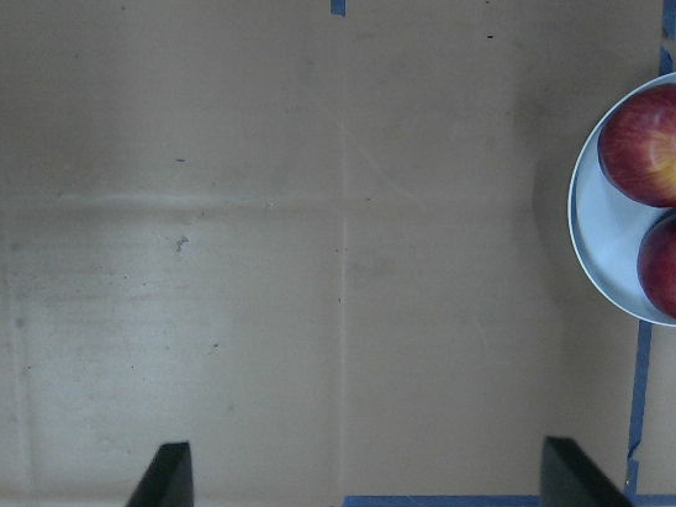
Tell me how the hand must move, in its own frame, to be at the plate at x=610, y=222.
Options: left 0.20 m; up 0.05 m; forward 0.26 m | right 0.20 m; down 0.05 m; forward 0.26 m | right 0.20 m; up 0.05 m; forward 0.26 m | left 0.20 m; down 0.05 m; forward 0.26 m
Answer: right 0.20 m; up 0.05 m; forward 0.26 m
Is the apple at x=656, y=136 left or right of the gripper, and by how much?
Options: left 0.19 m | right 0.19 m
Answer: right 0.19 m
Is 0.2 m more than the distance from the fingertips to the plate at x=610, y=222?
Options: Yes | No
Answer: No
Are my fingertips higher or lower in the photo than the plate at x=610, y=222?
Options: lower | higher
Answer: lower
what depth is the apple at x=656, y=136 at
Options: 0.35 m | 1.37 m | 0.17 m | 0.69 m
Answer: 0.35 m
